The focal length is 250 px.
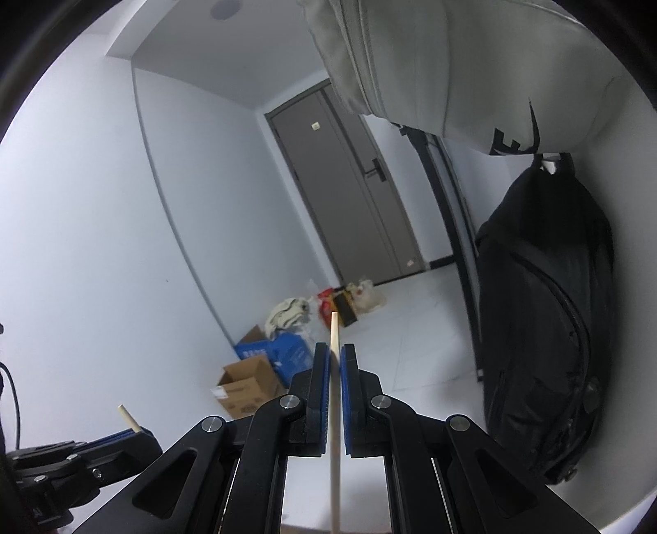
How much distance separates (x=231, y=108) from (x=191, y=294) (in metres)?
1.703

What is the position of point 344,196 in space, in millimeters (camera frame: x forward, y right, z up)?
(2123, 72, 773)

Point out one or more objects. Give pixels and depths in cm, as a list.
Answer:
- black backpack (546,329): 15.5 cm

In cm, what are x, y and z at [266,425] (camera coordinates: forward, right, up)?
(6.7, -2.1, -4.3)

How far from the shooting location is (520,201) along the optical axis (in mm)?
211

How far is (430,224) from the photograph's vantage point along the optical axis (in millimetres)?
1975

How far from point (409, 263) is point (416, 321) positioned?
0.819 meters

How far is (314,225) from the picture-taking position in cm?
227.3

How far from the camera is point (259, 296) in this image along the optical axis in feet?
4.902

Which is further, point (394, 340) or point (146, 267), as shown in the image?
point (394, 340)

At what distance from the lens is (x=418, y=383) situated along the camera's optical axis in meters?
0.987

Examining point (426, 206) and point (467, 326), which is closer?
point (467, 326)

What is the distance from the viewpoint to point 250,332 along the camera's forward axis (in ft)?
4.313

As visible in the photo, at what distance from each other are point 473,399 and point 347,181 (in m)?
1.885

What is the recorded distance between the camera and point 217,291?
120.9 cm

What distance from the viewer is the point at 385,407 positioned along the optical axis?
76 millimetres

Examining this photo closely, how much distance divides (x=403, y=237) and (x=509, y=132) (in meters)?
2.053

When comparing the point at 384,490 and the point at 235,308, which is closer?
the point at 384,490
